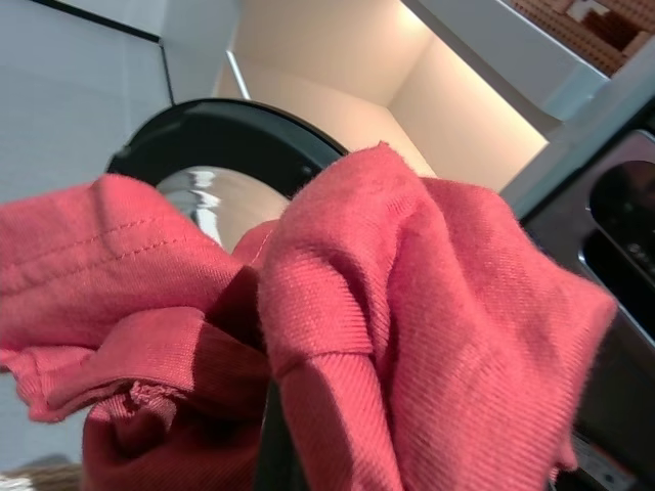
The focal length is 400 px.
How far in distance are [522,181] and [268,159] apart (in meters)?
0.191

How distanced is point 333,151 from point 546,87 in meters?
0.144

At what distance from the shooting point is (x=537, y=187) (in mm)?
292

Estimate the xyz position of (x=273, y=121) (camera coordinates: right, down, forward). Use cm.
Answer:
(-3.5, -8.9, 28.1)

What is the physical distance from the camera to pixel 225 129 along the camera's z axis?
285 mm

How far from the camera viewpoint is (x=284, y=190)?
286mm

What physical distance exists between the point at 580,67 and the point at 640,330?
170 mm

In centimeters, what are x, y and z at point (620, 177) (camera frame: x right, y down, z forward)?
(20.0, -4.8, 26.8)

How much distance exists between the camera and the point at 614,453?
259mm

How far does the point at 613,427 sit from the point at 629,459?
0.020 m

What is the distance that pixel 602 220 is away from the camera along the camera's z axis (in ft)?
0.907

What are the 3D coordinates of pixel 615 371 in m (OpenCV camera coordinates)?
(0.190, 0.080, 0.259)

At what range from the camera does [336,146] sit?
0.942 feet

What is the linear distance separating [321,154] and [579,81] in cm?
17.0

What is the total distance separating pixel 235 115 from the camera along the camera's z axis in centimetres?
28.1

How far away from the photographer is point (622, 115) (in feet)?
0.837

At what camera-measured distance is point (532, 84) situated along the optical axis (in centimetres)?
26.3

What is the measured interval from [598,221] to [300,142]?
21.5cm
